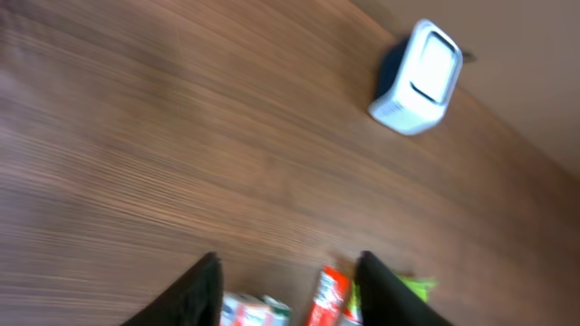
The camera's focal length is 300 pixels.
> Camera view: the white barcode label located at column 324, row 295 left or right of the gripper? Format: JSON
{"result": "right"}
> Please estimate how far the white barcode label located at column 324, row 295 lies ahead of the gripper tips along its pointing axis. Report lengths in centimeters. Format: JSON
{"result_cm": 15.8}
